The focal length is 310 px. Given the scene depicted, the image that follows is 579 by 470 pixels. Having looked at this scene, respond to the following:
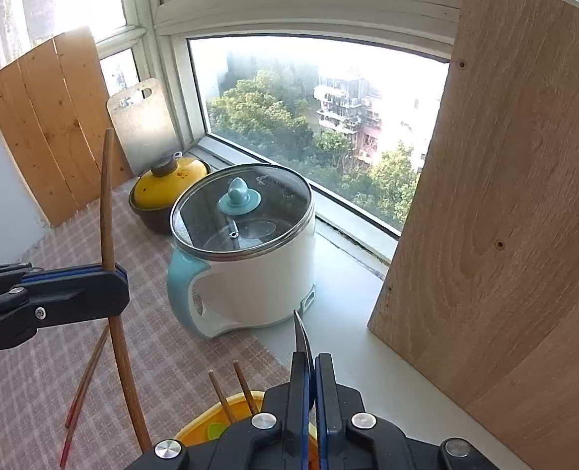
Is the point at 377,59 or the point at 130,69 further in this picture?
the point at 130,69

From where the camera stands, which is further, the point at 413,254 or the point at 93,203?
the point at 93,203

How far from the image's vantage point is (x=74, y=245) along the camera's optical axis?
562mm

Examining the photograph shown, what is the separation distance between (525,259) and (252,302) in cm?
28.3

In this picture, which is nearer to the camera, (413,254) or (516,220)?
(516,220)

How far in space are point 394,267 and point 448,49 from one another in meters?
0.231

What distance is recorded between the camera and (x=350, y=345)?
367 mm

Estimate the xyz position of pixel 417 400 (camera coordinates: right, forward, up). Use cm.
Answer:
(15.4, 30.2, -19.4)

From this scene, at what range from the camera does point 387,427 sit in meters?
0.067

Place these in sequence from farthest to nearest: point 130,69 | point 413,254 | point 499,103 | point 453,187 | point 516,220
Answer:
point 130,69 > point 413,254 > point 453,187 > point 516,220 > point 499,103

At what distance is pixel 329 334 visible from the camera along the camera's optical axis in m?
0.381

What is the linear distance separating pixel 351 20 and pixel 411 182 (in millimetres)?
232

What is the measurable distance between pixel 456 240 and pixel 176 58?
2.380 feet

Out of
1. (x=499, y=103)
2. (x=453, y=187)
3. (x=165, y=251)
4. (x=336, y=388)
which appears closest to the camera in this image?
(x=336, y=388)

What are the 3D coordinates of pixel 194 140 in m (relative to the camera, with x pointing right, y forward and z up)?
(-0.261, 0.792, 0.266)

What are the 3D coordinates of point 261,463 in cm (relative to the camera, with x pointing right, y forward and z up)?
(-0.8, 5.9, -5.5)

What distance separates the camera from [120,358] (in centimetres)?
11.2

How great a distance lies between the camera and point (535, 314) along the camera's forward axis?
189 mm

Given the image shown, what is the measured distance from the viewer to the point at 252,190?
1.172 ft

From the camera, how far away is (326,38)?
1.172 ft

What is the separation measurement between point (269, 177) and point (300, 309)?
0.577 feet

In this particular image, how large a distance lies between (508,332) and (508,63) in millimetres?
226

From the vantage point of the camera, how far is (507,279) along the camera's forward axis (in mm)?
206
